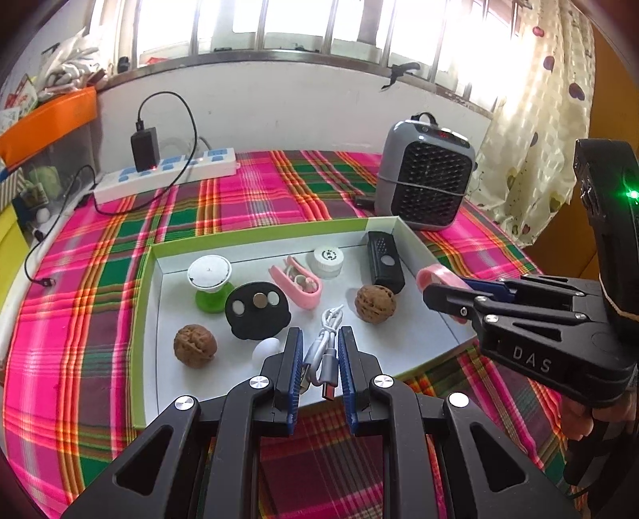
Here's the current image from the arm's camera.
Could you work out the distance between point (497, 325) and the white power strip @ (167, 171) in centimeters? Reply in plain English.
They're about 41.6 centimetres apart.

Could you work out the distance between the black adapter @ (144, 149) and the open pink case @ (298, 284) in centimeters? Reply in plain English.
They're about 33.1 centimetres apart.

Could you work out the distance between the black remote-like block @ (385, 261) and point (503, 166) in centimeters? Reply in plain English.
They're about 68.1 centimetres apart.

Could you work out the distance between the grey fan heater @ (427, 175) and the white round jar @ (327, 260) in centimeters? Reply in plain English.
They're about 15.3 centimetres apart.

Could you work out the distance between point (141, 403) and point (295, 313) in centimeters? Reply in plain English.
They're about 12.9 centimetres apart.

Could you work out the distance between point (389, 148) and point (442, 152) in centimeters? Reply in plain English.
They're about 6.0 centimetres apart.

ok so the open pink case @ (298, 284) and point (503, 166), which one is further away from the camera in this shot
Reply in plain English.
Point (503, 166) is the farther one.

